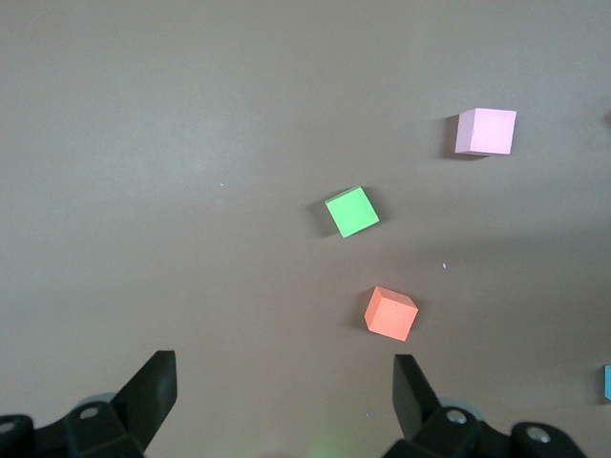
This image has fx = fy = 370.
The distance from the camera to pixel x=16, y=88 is 0.595 m.
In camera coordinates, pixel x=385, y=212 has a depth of 0.622 m.
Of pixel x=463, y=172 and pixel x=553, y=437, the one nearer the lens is pixel x=553, y=437.
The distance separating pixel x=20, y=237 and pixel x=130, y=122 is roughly 0.284 m.
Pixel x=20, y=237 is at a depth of 0.638 m.
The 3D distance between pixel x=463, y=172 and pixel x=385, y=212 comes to 0.144 m.
